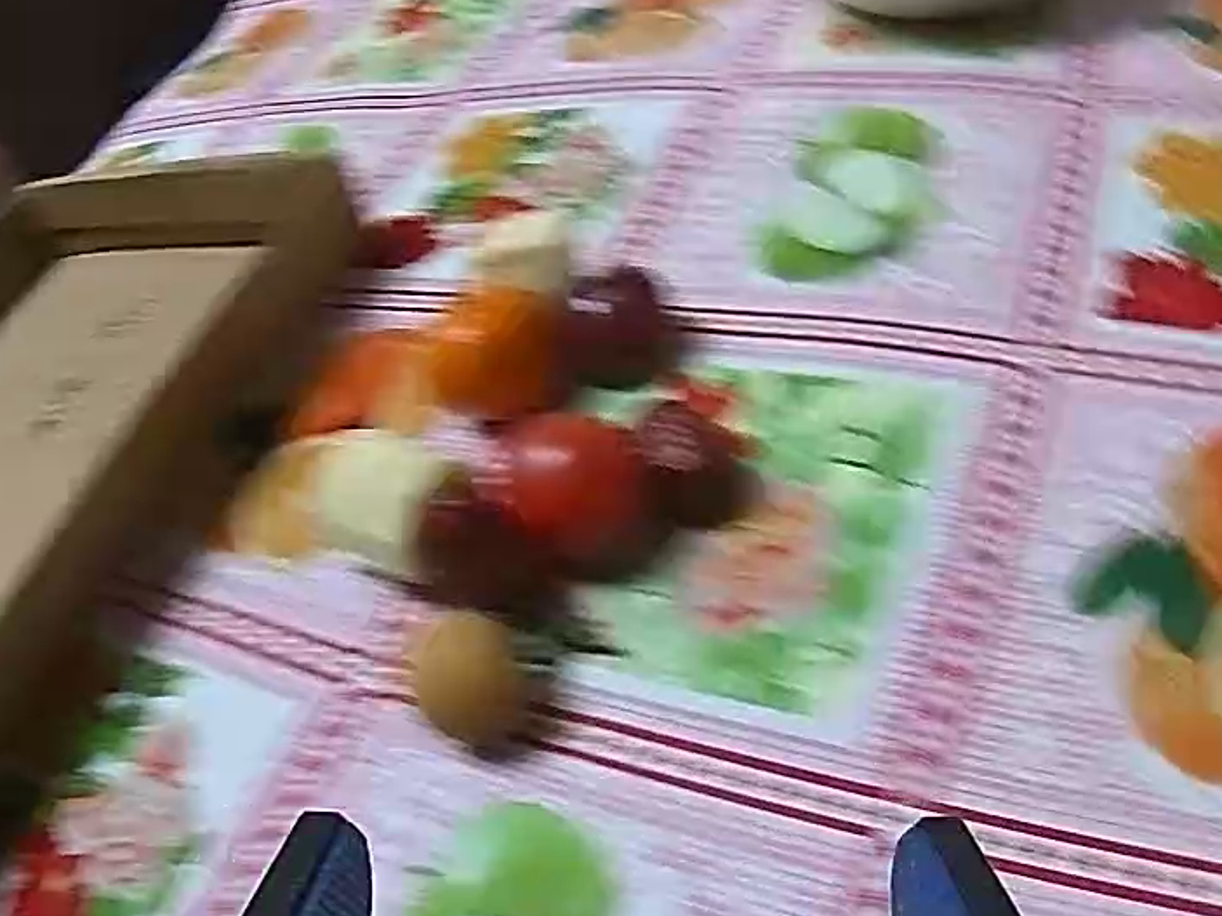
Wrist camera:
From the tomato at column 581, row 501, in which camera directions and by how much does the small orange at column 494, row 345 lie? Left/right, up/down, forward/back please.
left by 0.9 inches, up by 1.6 inches, forward by 1.5 inches
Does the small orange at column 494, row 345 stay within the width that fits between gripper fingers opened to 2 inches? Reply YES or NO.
YES
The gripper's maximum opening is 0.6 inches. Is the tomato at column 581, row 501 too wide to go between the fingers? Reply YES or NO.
YES
